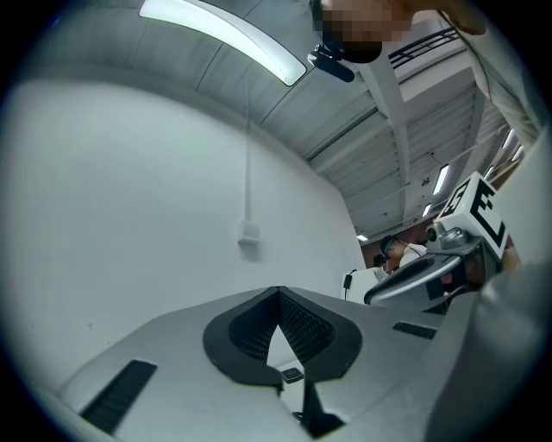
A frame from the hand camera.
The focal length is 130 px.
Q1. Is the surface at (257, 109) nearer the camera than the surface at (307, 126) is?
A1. yes

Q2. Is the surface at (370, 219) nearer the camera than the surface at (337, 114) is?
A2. no

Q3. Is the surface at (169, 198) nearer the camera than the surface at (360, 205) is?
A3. yes

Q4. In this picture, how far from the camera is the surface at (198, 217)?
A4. The surface at (198, 217) sits about 0.443 m away.

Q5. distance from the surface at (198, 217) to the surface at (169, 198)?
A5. Somewhere around 0.127 m.

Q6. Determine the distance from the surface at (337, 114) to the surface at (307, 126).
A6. Looks like 0.362 m.

